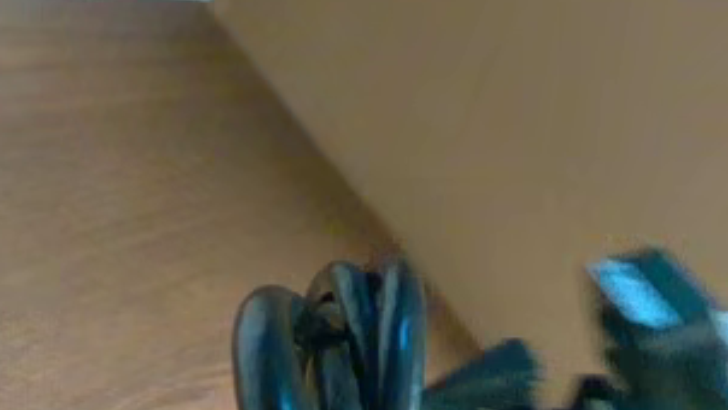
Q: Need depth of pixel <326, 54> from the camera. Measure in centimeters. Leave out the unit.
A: 97
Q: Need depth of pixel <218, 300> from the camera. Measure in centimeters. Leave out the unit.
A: 67
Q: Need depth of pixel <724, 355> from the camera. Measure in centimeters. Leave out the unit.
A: 20
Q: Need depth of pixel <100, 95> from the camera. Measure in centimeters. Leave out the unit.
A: 74
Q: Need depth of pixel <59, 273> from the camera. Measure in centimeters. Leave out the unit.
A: 57
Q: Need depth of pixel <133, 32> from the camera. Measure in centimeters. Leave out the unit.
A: 86
